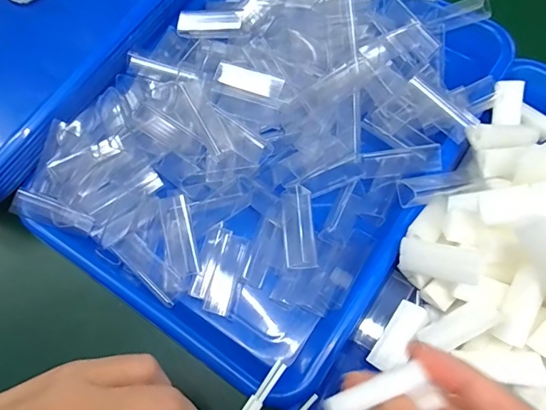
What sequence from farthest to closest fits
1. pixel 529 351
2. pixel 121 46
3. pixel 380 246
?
pixel 121 46
pixel 380 246
pixel 529 351

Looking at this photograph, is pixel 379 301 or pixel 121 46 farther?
pixel 121 46

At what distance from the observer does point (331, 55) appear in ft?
1.087

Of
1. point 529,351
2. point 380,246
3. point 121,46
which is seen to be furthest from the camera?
point 121,46

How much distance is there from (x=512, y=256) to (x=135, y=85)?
0.966ft

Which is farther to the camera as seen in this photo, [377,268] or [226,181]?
[226,181]

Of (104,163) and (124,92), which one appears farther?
(124,92)

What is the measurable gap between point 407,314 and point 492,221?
0.076 m

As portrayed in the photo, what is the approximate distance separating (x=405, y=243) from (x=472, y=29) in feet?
0.623

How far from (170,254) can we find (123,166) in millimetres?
72

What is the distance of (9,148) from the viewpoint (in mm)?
299

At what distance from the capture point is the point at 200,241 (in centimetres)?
30.8

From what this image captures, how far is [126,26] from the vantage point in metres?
0.331

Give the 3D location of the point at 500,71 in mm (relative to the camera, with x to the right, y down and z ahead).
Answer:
(172, -101, 337)

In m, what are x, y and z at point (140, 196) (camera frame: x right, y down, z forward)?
(-0.096, -0.006, 0.312)

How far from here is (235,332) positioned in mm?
293

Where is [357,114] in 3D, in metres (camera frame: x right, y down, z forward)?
(0.063, -0.067, 0.327)

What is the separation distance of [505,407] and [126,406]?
0.492 ft

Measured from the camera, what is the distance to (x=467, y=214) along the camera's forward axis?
0.265 metres

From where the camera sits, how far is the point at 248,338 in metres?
0.292

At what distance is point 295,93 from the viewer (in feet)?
1.101

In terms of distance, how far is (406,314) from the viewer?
0.277 metres

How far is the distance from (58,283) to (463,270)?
2.731 ft
